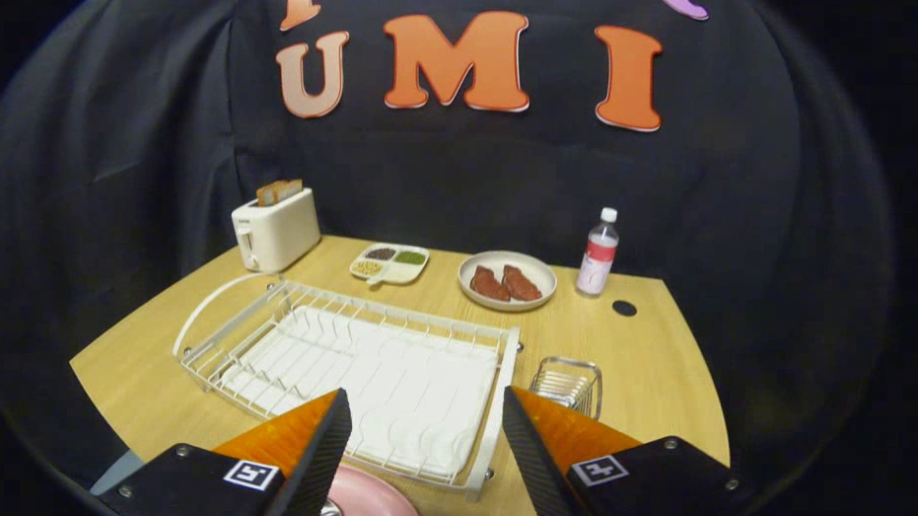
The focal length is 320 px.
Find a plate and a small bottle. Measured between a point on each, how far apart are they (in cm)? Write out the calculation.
Plate: at (495, 258), depth ~ 70.3 cm
Small bottle: at (604, 239), depth ~ 52.0 cm
Difference in the image plane ~ 17.4 cm
Depth difference = 70.3 - 52.0 = 18.3 cm
Distance = sqrt(difference in the image plane**2 + depth difference**2) = sqrt(17.4**2 + 18.3**2) = 25.3 cm
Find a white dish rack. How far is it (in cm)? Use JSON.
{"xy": [420, 365], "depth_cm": 41.0}
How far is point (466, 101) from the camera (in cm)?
63.9
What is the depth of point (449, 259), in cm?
73.9
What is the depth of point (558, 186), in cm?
66.6
